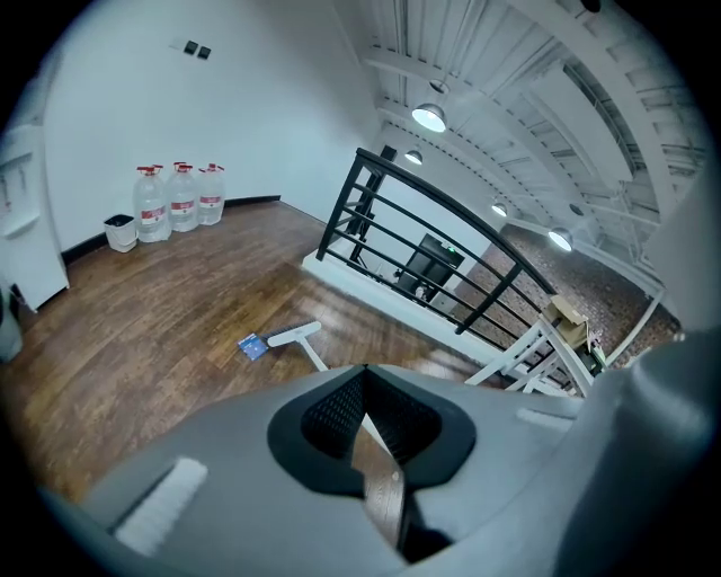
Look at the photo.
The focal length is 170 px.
distance from camera to the blue scrap located at (252, 347) = 2.3 ft
distance from camera to the surface at (392, 295) = 4.8 ft
distance from camera to the surface at (349, 130) = 10.2 ft
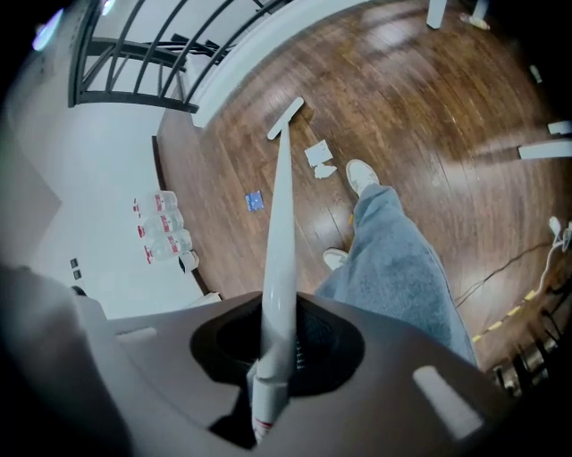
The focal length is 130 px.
distance from camera to the surface at (266, 203) = 2.4 ft
distance from camera to the surface at (370, 112) = 1.2 ft
distance from camera to the surface at (316, 140) = 1.7 ft
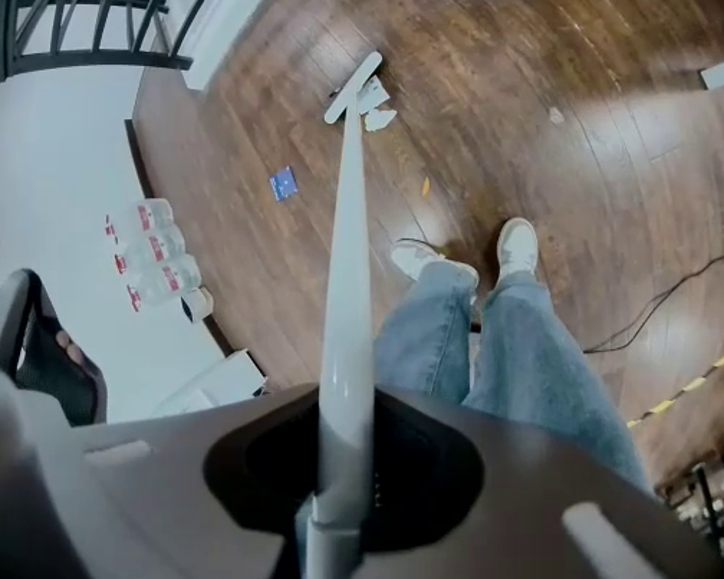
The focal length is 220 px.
distance from camera to the surface at (318, 119) = 1.9 ft
distance from camera to the surface at (217, 295) = 4.6 ft
distance from camera to the surface at (318, 361) = 3.7 ft
